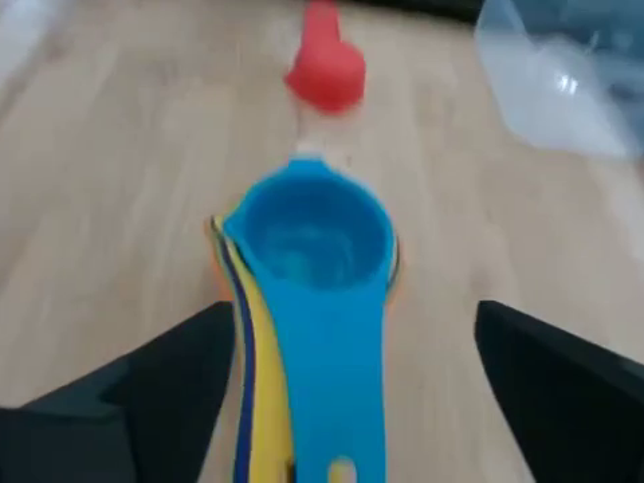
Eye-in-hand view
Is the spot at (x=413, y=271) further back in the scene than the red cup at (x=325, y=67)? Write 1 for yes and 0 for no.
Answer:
0
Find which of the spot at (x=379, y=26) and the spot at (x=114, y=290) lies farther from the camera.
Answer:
the spot at (x=379, y=26)
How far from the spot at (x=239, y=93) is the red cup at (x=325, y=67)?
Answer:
2.5 inches
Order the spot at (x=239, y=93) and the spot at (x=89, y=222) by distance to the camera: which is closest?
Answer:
the spot at (x=89, y=222)
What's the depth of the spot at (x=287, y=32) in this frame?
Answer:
14.7 inches
